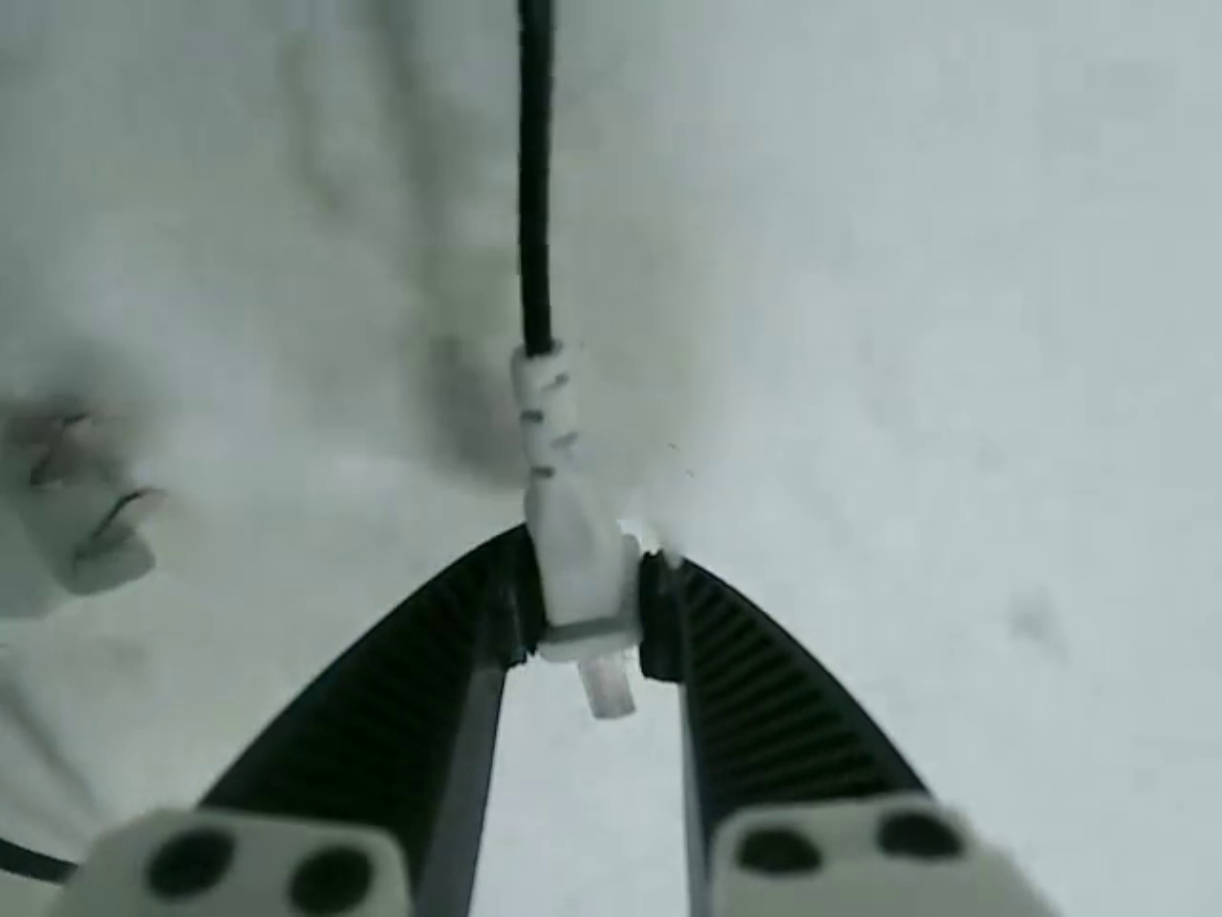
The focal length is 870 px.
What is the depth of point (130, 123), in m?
0.112
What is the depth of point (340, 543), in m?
0.135
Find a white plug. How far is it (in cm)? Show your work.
Position in the image: (587, 558)
Endpoints: (531, 536), (619, 527)
Span in the image = sqrt((619 - 531)^2 + (536 - 527)^2) = 88 px
True span ≈ 1.2 cm
Distance = focal length * true span / span in the image = 870 * 1.2 / 88 = 11.9 cm
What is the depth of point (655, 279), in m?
0.121
